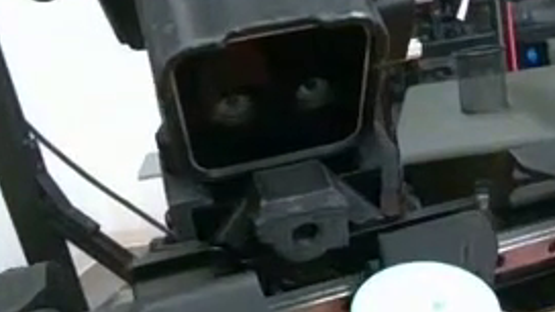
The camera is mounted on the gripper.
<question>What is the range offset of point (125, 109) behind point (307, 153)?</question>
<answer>roughly 3.153m</answer>
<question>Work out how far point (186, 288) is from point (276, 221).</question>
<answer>roughly 0.028m</answer>
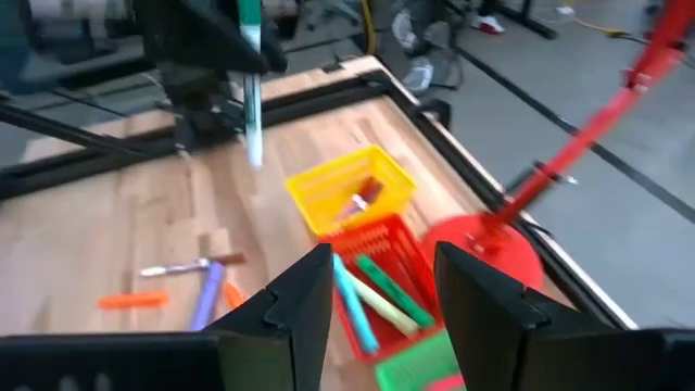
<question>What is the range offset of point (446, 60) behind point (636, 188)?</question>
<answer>roughly 0.559m</answer>
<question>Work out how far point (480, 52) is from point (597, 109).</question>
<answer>roughly 0.965m</answer>
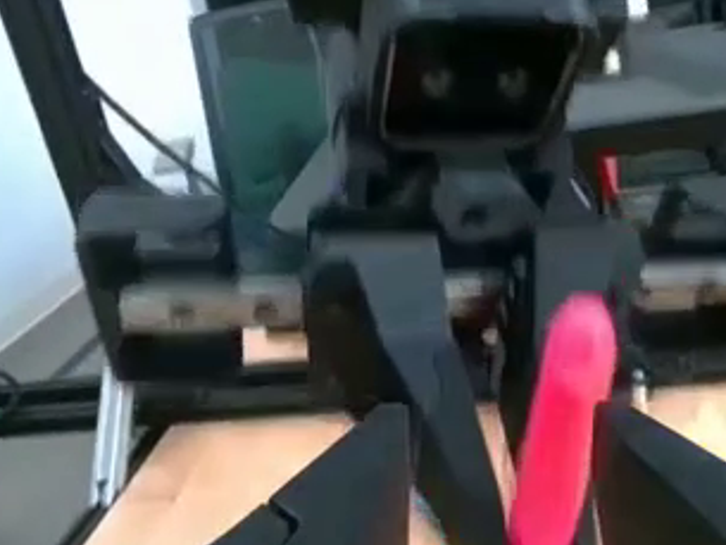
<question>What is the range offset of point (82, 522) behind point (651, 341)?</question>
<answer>roughly 0.376m</answer>
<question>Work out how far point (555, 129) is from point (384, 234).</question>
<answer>roughly 0.055m</answer>
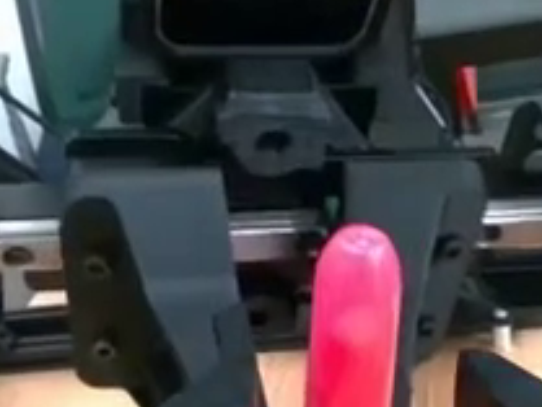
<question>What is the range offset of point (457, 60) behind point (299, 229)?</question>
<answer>roughly 0.746m</answer>
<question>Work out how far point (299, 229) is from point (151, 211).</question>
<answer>roughly 0.039m</answer>
